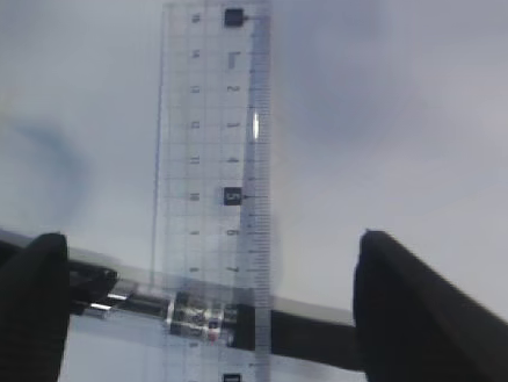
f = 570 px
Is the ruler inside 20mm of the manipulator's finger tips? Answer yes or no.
No.
